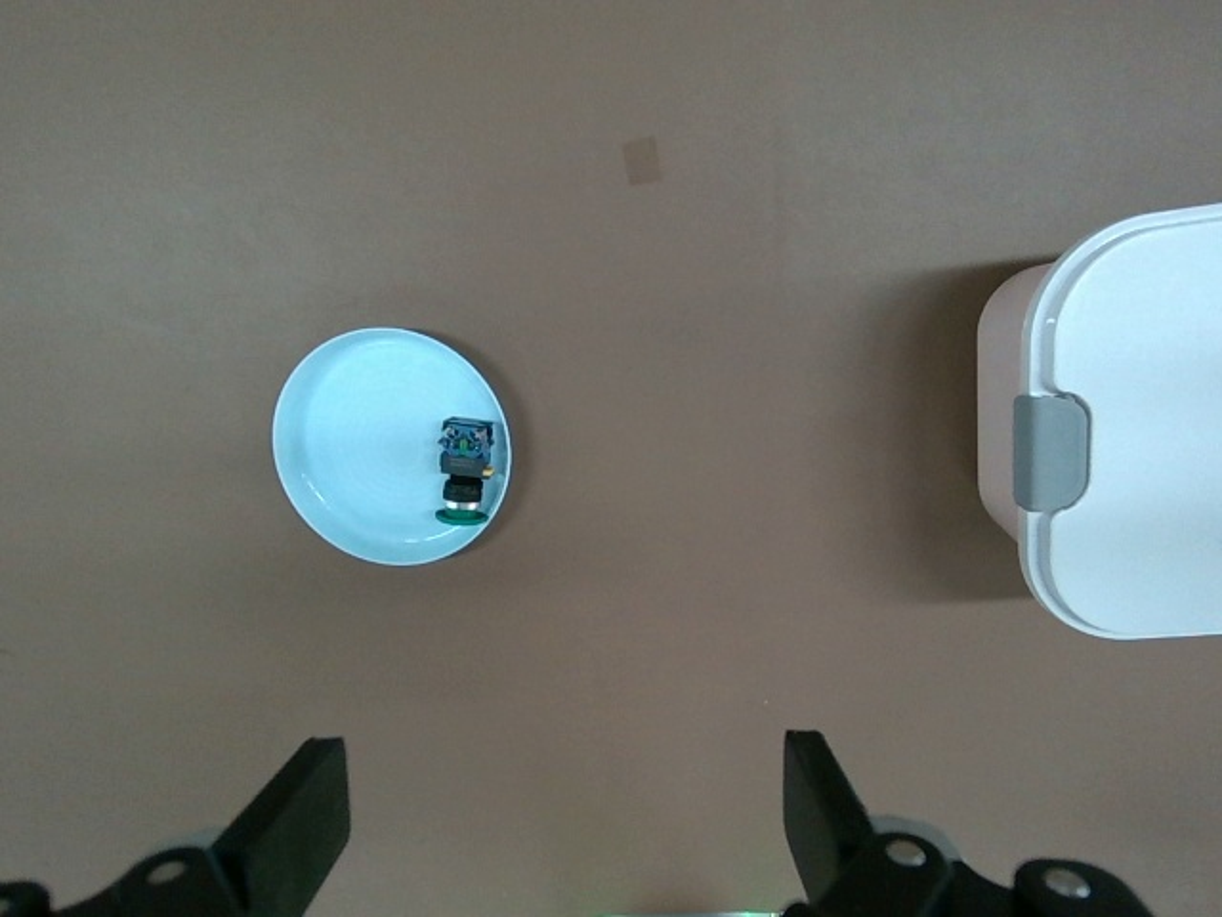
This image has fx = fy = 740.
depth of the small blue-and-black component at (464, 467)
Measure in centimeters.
The depth is 55.0cm.
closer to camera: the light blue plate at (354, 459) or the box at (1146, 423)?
I'd say the box.
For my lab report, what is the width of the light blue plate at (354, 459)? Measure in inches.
I'd put it at 7.3in.
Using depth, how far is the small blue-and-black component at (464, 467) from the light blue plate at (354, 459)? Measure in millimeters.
Just about 101mm.
